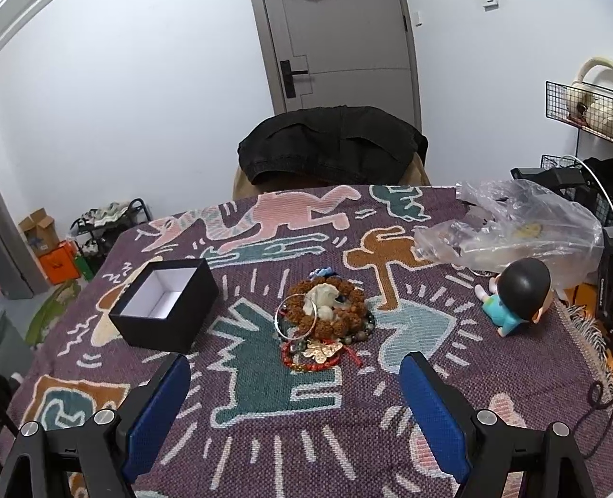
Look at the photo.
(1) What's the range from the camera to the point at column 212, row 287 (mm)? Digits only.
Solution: 387
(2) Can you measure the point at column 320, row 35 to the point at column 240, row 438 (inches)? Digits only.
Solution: 72.0
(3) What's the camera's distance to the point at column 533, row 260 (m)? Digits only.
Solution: 0.239
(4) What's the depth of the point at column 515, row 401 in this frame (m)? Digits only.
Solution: 0.199
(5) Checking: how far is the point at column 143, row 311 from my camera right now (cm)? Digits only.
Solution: 37.0
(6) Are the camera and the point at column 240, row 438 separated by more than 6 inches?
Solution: Yes
